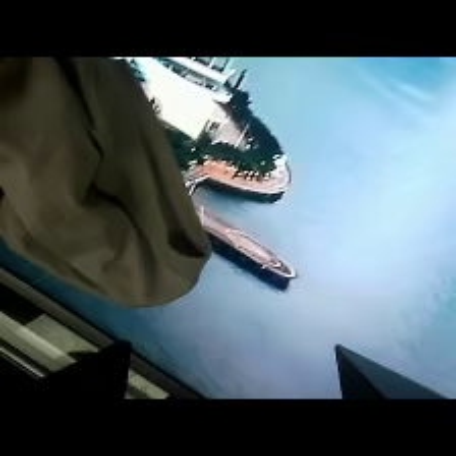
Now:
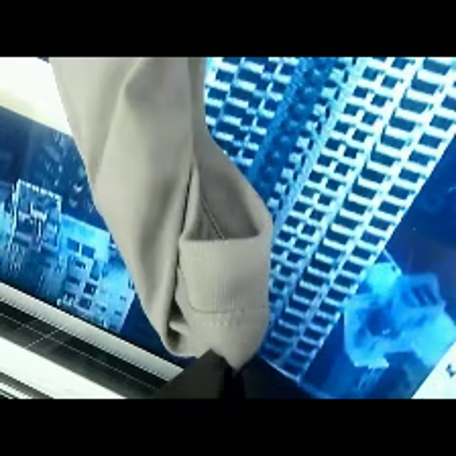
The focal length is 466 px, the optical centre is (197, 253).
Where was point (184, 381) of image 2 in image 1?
on the gripper
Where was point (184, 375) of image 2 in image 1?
on the gripper
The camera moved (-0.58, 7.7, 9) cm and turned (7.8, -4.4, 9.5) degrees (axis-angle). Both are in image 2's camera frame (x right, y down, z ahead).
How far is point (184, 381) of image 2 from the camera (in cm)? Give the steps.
In image 1: it moves with the camera, so can't triangulate
Estimated depth ~ 14.7 cm
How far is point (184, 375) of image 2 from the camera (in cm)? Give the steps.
In image 1: it moves with the camera, so can't triangulate
Estimated depth ~ 15.3 cm
